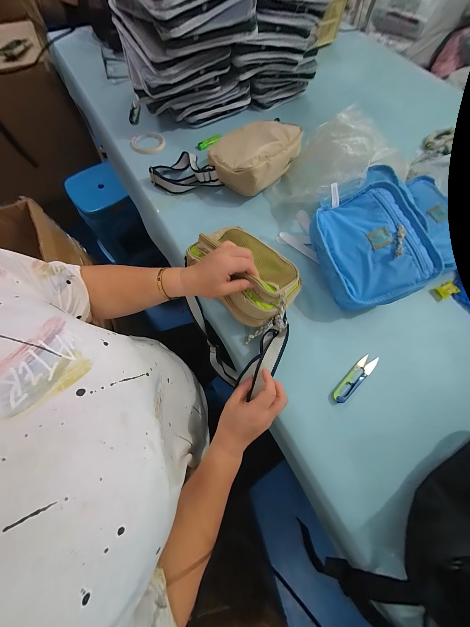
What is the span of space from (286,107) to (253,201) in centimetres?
46.1

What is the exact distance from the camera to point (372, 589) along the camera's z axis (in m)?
0.27

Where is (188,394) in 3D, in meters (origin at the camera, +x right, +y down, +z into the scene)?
(-0.090, 0.158, 0.388)

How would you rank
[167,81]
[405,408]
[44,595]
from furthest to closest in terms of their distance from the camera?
1. [167,81]
2. [405,408]
3. [44,595]

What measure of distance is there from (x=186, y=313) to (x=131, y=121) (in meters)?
0.78

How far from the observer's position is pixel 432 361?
39.6cm

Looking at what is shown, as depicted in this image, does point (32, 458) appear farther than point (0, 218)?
No

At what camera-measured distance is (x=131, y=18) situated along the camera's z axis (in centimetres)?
48.6

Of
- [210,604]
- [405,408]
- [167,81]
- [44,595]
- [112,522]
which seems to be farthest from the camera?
[167,81]

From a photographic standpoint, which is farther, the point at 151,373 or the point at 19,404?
the point at 151,373

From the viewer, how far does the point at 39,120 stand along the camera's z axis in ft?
2.86

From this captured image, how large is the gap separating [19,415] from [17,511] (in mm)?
60

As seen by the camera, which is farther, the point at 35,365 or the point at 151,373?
the point at 151,373

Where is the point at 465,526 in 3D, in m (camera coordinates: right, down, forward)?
(0.287, 0.266, 0.249)

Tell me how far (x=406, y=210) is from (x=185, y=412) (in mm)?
552

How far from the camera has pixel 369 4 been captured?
4.408 ft

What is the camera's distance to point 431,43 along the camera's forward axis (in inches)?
48.47

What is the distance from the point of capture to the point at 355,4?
1369 mm

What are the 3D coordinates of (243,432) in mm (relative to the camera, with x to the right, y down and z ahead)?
(13, 177, 299)

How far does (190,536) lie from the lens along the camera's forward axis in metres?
0.27

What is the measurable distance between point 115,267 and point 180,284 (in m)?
0.13

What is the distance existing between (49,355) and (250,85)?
88.4cm

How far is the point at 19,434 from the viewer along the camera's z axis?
146 millimetres
